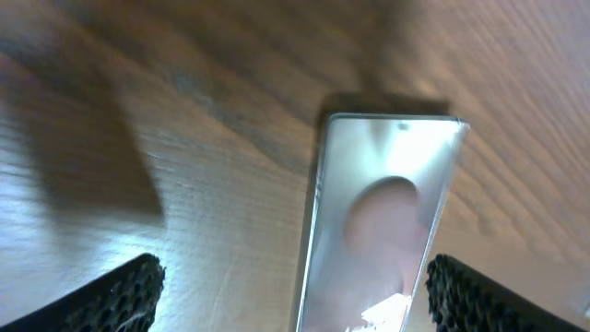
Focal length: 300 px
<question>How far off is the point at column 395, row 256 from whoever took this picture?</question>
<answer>162 mm</answer>
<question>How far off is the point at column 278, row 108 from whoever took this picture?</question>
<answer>112 mm</answer>
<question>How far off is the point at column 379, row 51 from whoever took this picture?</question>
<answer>122 mm</answer>
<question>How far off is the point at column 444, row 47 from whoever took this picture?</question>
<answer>137 mm</answer>
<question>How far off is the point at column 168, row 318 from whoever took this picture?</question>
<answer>122 mm</answer>
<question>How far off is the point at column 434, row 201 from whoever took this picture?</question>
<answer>158 mm</answer>
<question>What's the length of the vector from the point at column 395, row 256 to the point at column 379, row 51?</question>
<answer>106 mm</answer>
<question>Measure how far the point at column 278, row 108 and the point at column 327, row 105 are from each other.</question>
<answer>21 mm</answer>
